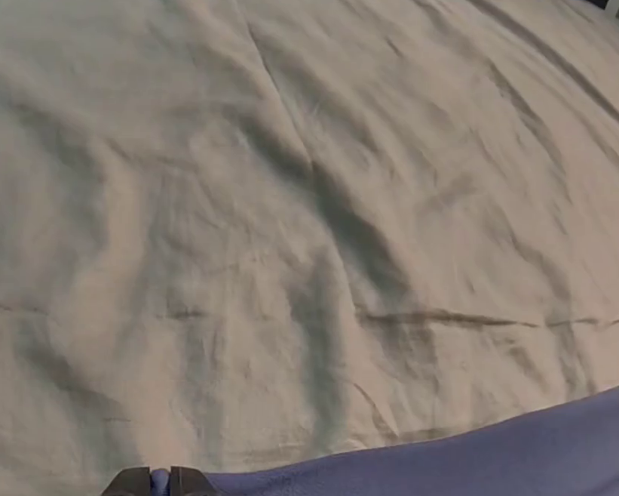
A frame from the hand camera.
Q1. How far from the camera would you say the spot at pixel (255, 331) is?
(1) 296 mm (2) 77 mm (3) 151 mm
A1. 3

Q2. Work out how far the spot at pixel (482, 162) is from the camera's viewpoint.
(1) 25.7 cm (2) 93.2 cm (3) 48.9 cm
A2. 1

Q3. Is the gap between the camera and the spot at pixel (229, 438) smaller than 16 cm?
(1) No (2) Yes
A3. 2

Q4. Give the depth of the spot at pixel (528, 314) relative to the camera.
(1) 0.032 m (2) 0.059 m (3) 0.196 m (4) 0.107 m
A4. 3

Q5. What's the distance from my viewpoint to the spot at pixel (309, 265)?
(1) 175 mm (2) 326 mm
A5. 1

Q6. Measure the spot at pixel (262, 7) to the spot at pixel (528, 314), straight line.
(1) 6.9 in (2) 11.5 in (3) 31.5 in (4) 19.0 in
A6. 2

